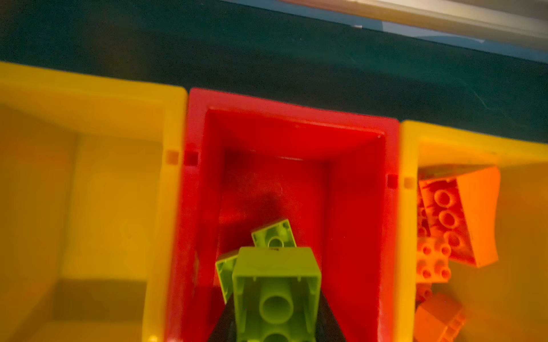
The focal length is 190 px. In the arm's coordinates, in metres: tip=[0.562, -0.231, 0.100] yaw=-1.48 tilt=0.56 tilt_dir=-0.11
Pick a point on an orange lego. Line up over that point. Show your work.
Orange lego: at (459, 198)
Spot straight below the gripper: (257, 253)
Offset right in the picture ≈ 0.145 m
Offset up in the picture ≈ 0.045 m
Picture right, in the arm's axes = (cos(yaw), sin(yaw)) = (cos(-1.48), sin(-1.48)) = (0.091, -0.996)
Picture up, in the arm's axes = (-sin(yaw), cos(yaw)) = (0.996, 0.091)
Move = offset right × picture right + offset up × picture up = 0.145 × (0.091, -0.996) + 0.045 × (0.996, 0.091) = (0.058, -0.140) m
Goal = tip + move = (0.562, -0.231) + (0.058, -0.140) = (0.620, -0.371) m
Distance to move = √(0.058² + (-0.140)²) = 0.152 m
Already lined up (within 0.02 m)? 0.152 ≥ 0.02, so no
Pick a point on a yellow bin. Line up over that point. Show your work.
Yellow bin: at (92, 133)
Spot straight below the gripper: (257, 253)
Offset right in the picture ≈ -0.136 m
Offset up in the picture ≈ 0.097 m
Picture right, in the arm's axes = (cos(yaw), sin(yaw)) = (cos(-1.48), sin(-1.48)) = (0.091, -0.996)
Picture up, in the arm's axes = (-sin(yaw), cos(yaw)) = (0.996, 0.091)
Move = offset right × picture right + offset up × picture up = -0.136 × (0.091, -0.996) + 0.097 × (0.996, 0.091) = (0.084, 0.144) m
Goal = tip + move = (0.562, -0.231) + (0.084, 0.144) = (0.646, -0.087) m
Distance to move = √(0.084² + 0.144²) = 0.167 m
Already lined up (within 0.02 m)? 0.167 ≥ 0.02, so no
